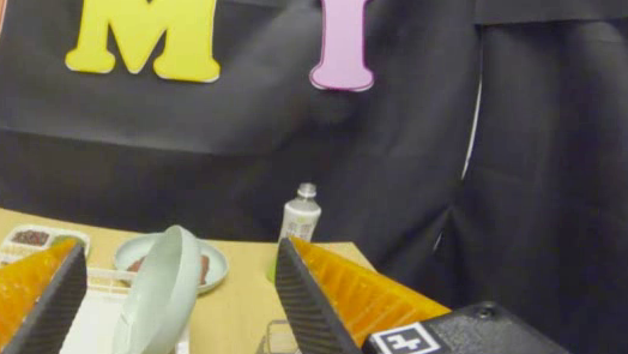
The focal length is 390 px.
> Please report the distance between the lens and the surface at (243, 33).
approx. 766 mm
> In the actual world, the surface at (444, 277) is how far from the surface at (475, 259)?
approx. 131 mm
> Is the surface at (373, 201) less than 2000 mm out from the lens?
yes
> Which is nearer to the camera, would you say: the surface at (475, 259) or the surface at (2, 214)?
the surface at (2, 214)
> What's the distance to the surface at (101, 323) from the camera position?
approx. 432 mm
